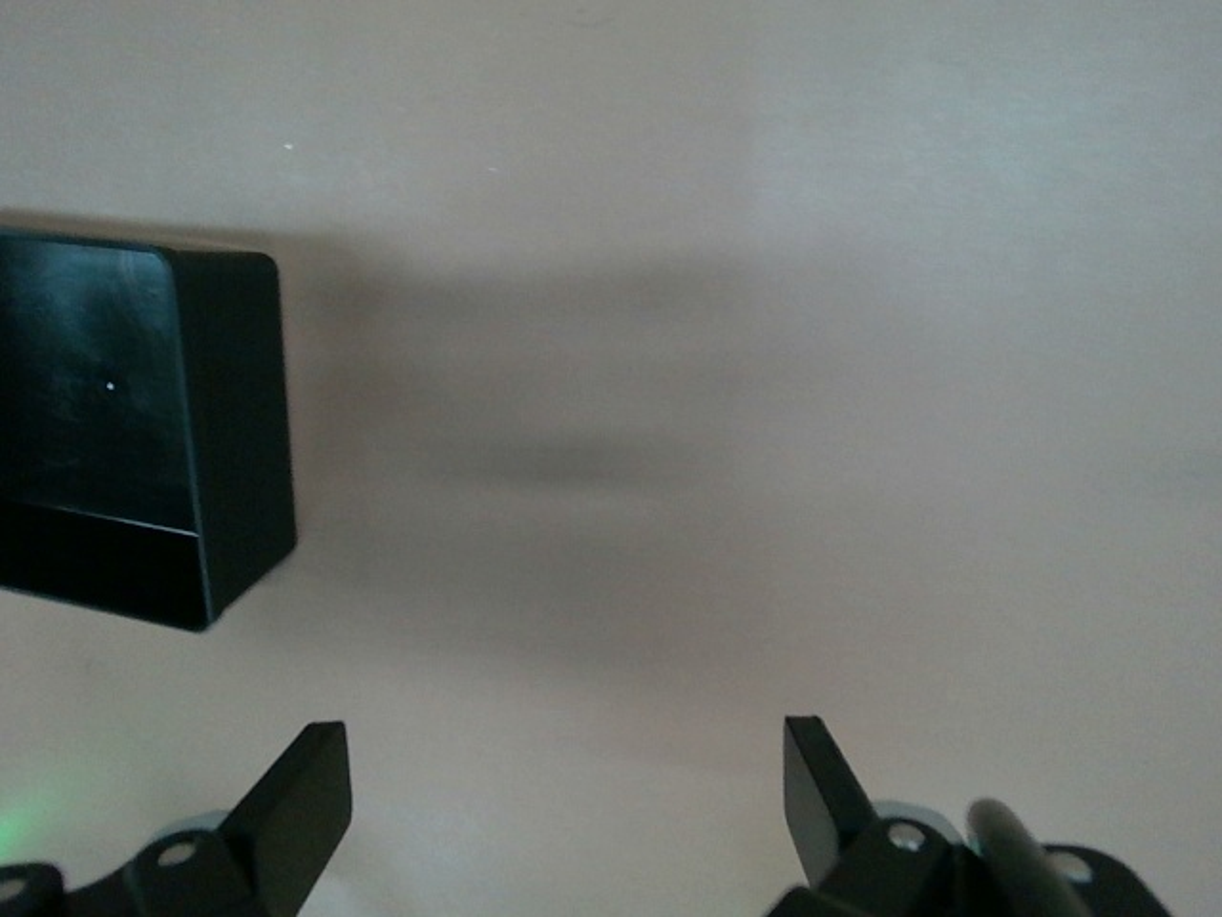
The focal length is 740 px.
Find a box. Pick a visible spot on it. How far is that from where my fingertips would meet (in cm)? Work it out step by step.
Where the fingertips would meet: pixel (567, 730), depth ≈ 16.4 cm
Box: pixel (146, 472), depth ≈ 54.2 cm
Ahead = object depth − fingertip depth = 54.2 − 16.4 = 37.8 cm
Right of the fingertips ≈ -33.7 cm
Down from the fingertips ≈ -5.1 cm
Distance = √(ahead² + right² + down²) = √(37.8² + (-33.7)² + (-5.1)²) = 50.9 cm
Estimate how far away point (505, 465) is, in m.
0.498
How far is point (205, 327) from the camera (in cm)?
41.8
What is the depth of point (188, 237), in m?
0.501
